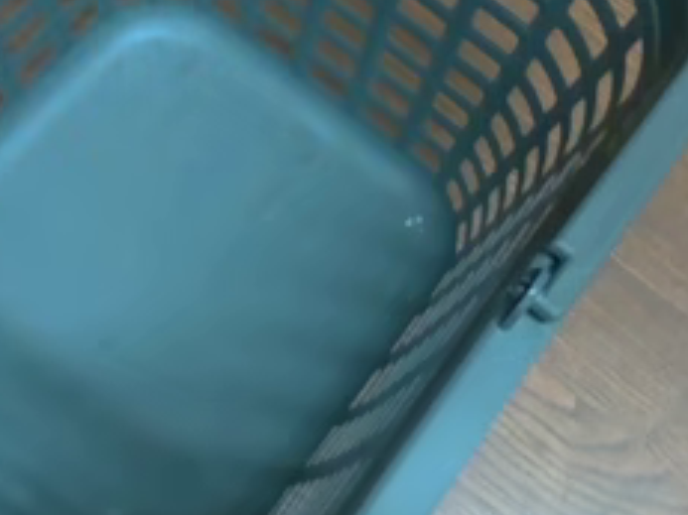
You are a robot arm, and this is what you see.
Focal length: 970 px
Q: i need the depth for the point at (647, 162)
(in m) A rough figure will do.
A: 0.29 metres
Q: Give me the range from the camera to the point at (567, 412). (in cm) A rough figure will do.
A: 55 centimetres
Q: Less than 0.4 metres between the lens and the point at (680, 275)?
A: No
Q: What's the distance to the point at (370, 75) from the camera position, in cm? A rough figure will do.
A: 52 centimetres
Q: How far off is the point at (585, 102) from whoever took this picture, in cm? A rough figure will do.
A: 38 centimetres
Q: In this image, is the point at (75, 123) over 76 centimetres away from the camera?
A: No
